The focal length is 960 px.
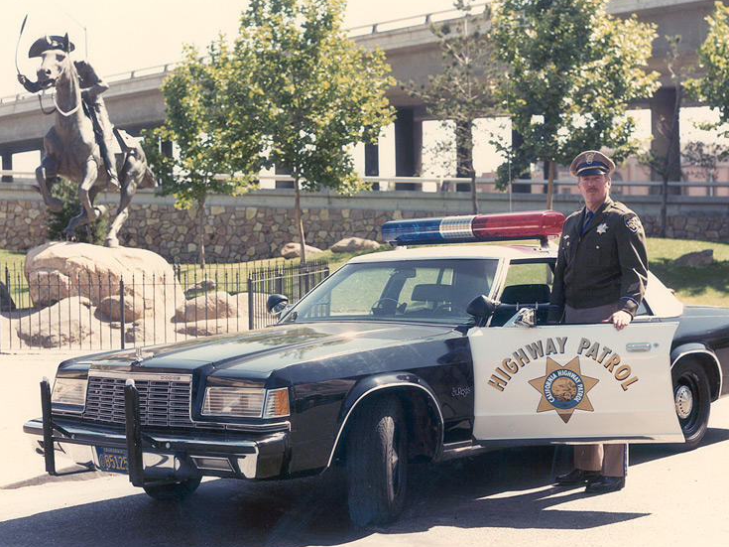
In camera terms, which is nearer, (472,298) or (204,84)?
(472,298)

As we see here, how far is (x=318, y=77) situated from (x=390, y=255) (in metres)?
22.0

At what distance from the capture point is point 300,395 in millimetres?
4959

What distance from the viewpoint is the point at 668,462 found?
7344 mm

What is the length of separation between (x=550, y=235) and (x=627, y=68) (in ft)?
72.2

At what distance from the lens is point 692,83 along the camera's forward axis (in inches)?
1109

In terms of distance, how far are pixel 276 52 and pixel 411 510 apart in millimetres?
24283

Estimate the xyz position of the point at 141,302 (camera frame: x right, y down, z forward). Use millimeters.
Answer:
(-4222, 544, 18102)

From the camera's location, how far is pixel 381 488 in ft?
17.4

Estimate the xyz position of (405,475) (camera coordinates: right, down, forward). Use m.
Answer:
(0.23, 1.16, 5.53)

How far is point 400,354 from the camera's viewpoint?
5.51m

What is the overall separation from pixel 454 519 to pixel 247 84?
24.3m

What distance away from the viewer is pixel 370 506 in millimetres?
5316

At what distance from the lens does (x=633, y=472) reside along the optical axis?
277 inches

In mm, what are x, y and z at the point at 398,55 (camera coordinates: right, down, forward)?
(1325, -8590, 37850)

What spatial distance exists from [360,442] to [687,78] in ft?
100

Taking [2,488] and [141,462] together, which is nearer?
[141,462]

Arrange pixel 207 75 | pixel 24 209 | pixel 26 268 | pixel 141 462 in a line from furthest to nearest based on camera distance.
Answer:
pixel 24 209 → pixel 207 75 → pixel 26 268 → pixel 141 462

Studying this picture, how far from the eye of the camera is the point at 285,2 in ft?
95.3

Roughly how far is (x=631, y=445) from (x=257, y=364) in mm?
4267

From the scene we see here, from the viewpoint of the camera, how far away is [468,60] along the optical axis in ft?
109

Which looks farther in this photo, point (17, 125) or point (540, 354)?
point (17, 125)

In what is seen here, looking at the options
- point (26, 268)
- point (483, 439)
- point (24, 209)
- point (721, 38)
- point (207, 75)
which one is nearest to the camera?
point (483, 439)
